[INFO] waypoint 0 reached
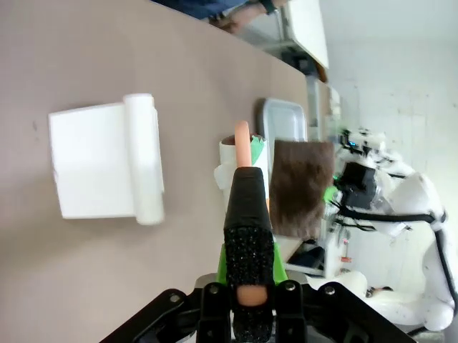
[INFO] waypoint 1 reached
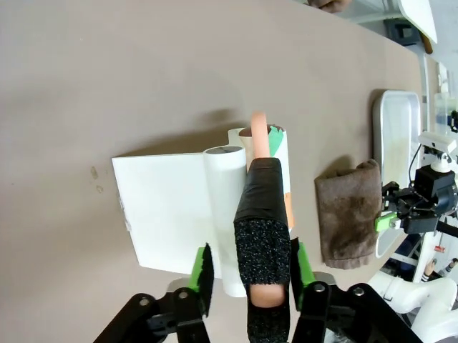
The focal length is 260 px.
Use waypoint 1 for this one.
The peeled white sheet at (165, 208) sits 19.1 centimetres from the camera.
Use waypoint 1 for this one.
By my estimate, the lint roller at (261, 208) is 10.1 centimetres from the camera.
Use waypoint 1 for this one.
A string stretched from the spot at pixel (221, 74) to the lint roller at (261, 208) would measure 18.0 centimetres.
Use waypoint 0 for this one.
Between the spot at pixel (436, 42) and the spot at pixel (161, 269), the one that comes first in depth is the spot at pixel (161, 269).
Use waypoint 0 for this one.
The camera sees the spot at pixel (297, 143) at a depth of 40.2 centimetres.
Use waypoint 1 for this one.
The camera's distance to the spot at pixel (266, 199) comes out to 10.9 centimetres.
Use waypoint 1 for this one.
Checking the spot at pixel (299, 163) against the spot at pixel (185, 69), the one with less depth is the spot at pixel (185, 69).
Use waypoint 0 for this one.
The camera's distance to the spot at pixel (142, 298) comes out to 31.4 centimetres.
